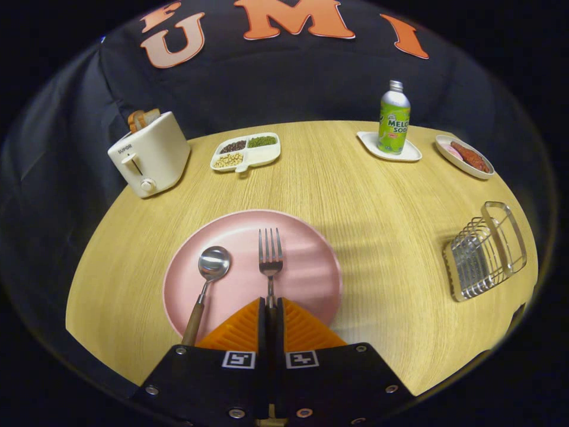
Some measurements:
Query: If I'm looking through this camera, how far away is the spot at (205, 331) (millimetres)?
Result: About 163 mm
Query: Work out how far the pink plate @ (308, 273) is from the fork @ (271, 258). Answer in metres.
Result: About 0.047 m
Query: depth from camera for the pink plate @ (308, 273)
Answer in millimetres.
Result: About 208 mm
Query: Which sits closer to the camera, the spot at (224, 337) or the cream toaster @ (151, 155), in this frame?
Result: The spot at (224, 337)
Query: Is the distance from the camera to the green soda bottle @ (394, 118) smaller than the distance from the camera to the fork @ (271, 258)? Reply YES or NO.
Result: NO
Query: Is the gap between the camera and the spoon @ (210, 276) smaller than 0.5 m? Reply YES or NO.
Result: YES
